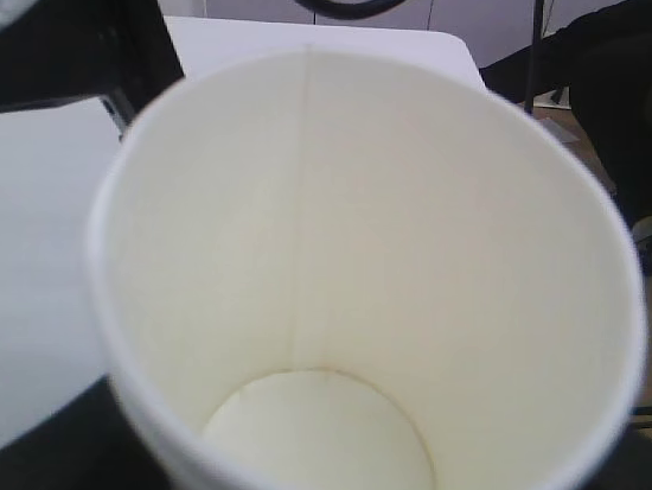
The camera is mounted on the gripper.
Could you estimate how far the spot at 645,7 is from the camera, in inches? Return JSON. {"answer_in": 50.3}
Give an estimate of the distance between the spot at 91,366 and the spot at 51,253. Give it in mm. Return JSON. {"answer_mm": 75}
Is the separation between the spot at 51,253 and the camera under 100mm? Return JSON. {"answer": false}
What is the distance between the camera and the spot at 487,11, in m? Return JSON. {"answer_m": 1.903}
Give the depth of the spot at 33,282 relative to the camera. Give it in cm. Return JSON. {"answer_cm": 26.0}
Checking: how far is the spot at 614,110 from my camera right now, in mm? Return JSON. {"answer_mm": 1266}
